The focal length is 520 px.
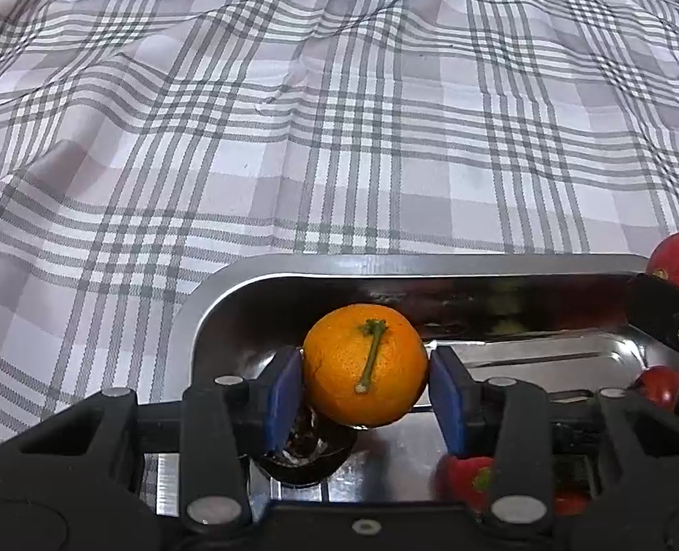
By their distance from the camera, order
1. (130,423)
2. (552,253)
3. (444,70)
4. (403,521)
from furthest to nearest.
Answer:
1. (444,70)
2. (552,253)
3. (130,423)
4. (403,521)

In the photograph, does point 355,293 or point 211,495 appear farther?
point 355,293

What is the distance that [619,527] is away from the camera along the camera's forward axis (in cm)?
5.3

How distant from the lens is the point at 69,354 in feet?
0.649

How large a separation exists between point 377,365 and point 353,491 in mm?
86

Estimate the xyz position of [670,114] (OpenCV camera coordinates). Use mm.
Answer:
(242, -115, 309)

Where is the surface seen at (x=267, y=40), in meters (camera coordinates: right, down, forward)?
(-0.049, -0.155, 0.316)

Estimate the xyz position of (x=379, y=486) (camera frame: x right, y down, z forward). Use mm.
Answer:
(16, 89, 204)

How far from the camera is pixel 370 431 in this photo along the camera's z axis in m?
0.215

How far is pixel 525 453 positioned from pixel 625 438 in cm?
1.8

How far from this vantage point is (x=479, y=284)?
221 mm

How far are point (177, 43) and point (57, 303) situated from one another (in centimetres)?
17.9

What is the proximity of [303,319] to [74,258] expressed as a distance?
0.370ft

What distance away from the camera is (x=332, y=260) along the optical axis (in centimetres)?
21.9

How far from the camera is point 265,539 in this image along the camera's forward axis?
5.8 cm

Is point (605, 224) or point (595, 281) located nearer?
point (595, 281)

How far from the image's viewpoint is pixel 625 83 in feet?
1.067

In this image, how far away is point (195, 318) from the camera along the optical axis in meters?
0.203

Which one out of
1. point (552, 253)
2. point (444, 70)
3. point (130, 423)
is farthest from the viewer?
point (444, 70)

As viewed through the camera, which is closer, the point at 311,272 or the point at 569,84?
the point at 311,272

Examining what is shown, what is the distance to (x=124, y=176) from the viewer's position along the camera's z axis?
250 millimetres

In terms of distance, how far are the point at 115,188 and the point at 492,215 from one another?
194 millimetres
